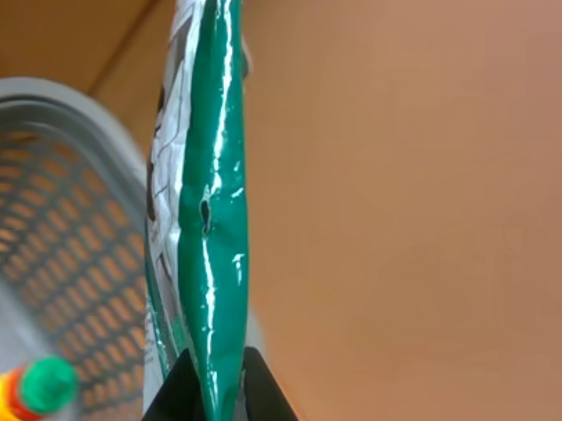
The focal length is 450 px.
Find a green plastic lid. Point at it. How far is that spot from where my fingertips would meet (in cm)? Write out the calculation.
Where the fingertips would meet: at (217, 370), depth: about 9.5 cm
Green plastic lid: at (47, 388), depth: about 32.4 cm
Forward = object depth - fingertip depth = 32.4 - 9.5 = 22.9 cm
Right of the fingertips: about -12.6 cm
Down from the fingertips: about 9.4 cm
Straight-line distance = sqrt(forward^2 + right^2 + down^2) = sqrt(22.9^2 + (-12.6)^2 + 9.4^2) = 27.8 cm
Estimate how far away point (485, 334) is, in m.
0.539
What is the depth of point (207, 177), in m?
0.081
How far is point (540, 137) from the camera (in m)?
0.454
